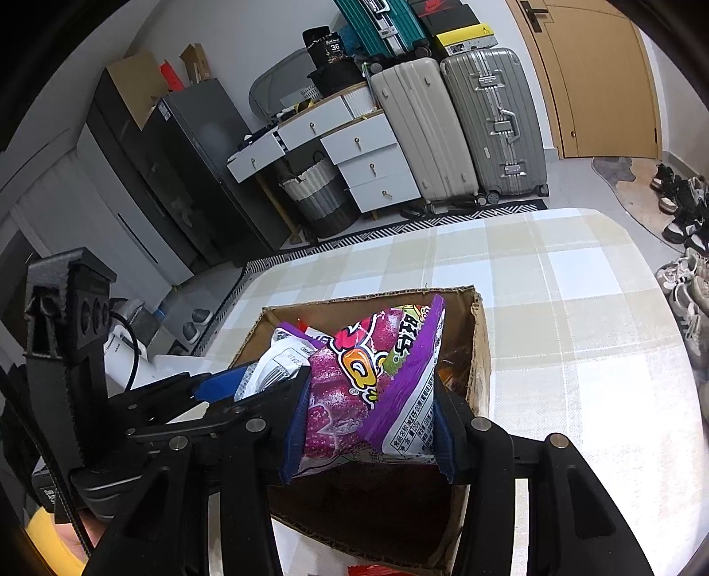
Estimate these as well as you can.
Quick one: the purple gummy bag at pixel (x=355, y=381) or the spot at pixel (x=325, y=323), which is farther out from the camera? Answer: spot at pixel (x=325, y=323)
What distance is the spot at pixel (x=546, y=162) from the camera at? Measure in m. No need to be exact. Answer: 1.35
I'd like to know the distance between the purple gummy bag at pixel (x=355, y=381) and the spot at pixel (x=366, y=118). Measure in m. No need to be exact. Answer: 1.39
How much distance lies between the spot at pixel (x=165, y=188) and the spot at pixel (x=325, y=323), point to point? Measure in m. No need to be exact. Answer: 2.44
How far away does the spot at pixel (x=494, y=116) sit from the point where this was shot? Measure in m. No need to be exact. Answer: 0.93
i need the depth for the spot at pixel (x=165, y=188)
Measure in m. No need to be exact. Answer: 1.68
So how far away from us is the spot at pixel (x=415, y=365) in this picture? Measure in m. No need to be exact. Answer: 0.10
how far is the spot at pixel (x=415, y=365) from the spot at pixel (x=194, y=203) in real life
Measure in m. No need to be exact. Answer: 2.32
